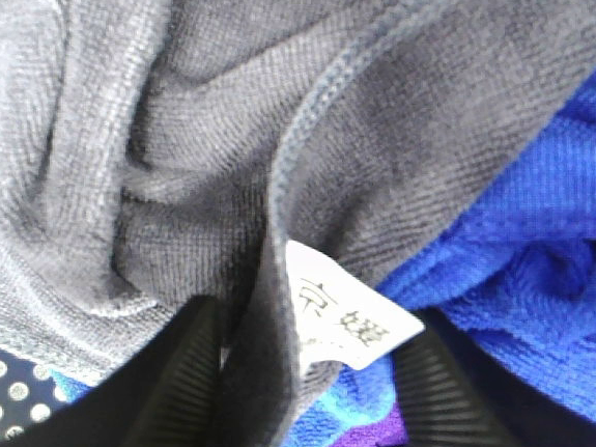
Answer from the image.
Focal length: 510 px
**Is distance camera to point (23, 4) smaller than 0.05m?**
No

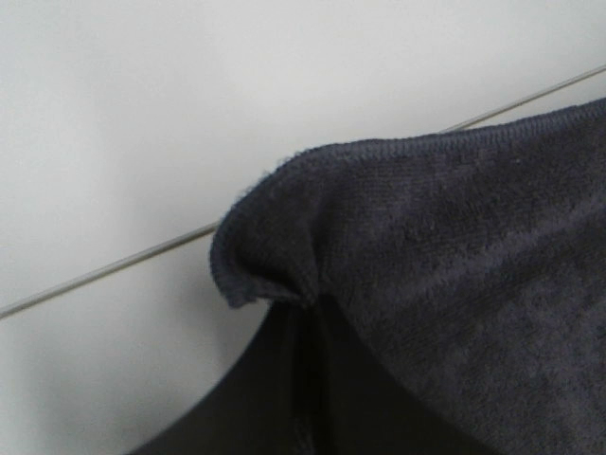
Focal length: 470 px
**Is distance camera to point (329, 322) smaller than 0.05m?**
No

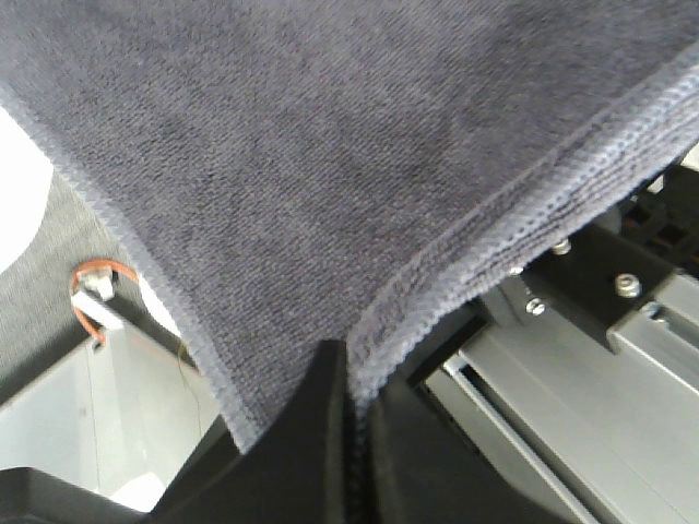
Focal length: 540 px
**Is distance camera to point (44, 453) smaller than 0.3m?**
No

